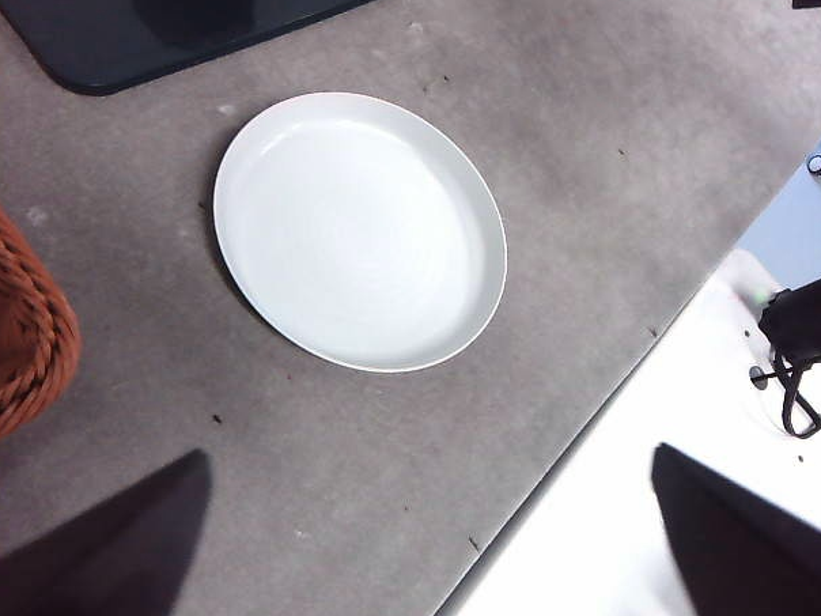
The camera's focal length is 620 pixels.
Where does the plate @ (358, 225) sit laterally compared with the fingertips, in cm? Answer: left: 5 cm
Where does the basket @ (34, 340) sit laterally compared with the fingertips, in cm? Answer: left: 16 cm
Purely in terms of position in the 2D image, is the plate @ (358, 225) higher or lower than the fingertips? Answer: higher
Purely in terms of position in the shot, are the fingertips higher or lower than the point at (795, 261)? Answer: lower
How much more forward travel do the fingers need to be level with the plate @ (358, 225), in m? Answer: about 0.28 m
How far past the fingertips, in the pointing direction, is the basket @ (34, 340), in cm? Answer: about 12 cm
